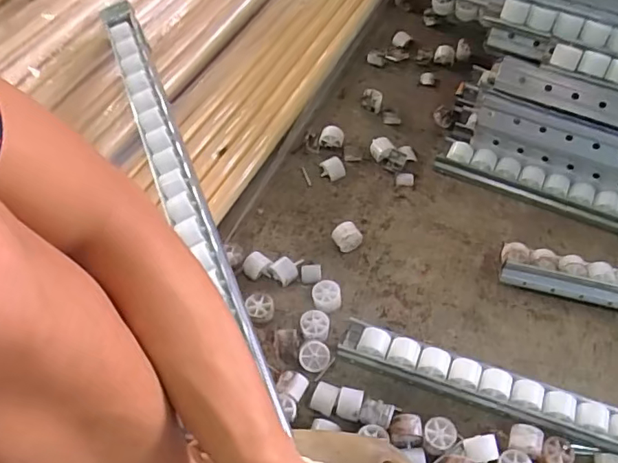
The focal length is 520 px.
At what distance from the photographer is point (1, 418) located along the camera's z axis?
0.744 feet

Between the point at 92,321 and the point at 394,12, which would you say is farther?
the point at 394,12

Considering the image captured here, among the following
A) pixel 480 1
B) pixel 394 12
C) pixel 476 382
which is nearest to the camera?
pixel 476 382

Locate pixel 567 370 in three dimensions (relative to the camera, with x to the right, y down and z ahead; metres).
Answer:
(0.309, 0.166, 0.579)

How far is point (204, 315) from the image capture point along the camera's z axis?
1.103 feet

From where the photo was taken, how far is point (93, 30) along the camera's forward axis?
0.81m

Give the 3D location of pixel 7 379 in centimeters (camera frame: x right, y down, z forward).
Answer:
(-11.9, 6.0, 21.5)

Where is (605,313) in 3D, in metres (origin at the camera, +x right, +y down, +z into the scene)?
(0.374, 0.103, 0.613)

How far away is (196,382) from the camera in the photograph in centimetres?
32.8

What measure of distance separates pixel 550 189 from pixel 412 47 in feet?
1.23

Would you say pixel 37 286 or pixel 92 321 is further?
pixel 92 321

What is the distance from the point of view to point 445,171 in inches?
29.58

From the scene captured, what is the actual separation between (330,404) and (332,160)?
366 millimetres

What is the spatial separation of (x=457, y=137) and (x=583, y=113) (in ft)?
0.59

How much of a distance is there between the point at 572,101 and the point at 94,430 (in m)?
0.66

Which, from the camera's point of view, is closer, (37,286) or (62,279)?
(37,286)

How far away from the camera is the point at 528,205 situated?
718 mm

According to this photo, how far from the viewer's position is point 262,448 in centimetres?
33.4

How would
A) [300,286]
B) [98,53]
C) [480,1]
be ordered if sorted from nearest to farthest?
[300,286] → [480,1] → [98,53]

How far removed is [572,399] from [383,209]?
0.35 m

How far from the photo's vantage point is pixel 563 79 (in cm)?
65.7

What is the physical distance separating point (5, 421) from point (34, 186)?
0.390 feet

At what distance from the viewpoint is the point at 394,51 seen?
915mm
